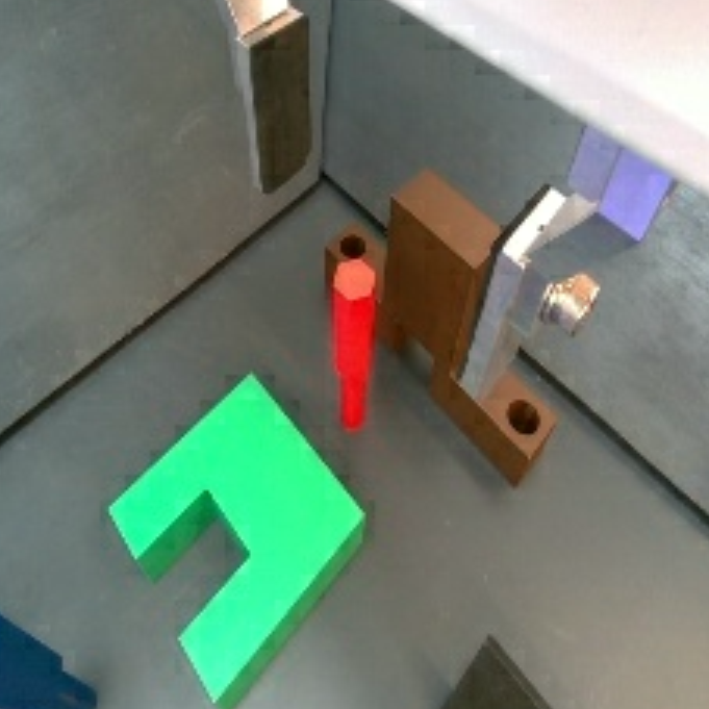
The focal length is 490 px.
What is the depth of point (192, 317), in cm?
36.7
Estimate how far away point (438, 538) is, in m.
0.29
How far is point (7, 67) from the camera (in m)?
0.30
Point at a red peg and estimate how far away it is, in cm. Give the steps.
Pixel: (354, 342)
Opposite edges: (354, 260), (354, 429)
Span in the image = 429 − 260 = 169 px
True span ≈ 9.9 cm
Depth = focal length × true span ÷ span in the image = 490 × 9.9 ÷ 169 = 28.7 cm
